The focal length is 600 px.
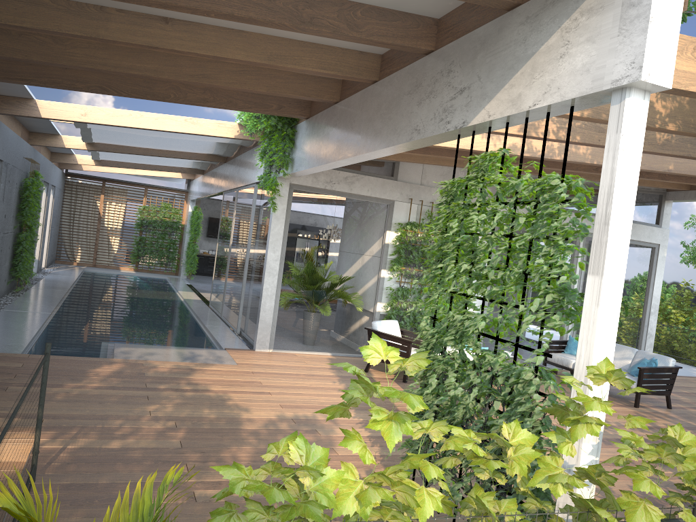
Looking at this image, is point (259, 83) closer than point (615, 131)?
No

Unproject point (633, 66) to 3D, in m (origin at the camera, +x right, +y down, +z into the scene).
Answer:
(1.34, -0.91, 2.83)

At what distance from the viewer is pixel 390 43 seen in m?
4.69

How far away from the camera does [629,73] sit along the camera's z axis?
2851mm

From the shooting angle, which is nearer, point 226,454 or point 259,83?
point 226,454

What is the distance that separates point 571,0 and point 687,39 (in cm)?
161

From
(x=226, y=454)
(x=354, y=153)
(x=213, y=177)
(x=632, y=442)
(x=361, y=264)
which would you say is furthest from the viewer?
(x=213, y=177)

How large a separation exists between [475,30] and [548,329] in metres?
2.22

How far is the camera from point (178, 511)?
3.76 m

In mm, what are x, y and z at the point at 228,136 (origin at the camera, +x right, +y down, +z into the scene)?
(-2040, -2121, 10250)

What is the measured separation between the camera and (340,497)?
1.80 m

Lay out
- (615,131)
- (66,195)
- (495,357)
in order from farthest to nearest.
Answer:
1. (66,195)
2. (495,357)
3. (615,131)

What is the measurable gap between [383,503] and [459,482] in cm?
180

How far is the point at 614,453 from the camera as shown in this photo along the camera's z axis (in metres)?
6.30

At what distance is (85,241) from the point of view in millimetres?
20846

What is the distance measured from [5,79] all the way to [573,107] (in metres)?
6.25

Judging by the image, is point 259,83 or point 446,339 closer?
point 446,339

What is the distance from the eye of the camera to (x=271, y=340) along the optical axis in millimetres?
9429

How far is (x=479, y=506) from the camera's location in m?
2.15

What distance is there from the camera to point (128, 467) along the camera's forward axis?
4.33 m

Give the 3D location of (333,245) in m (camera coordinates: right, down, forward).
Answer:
(-0.24, -0.26, 9.73)

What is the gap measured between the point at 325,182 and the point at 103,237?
46.3 ft

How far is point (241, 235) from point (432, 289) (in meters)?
7.39
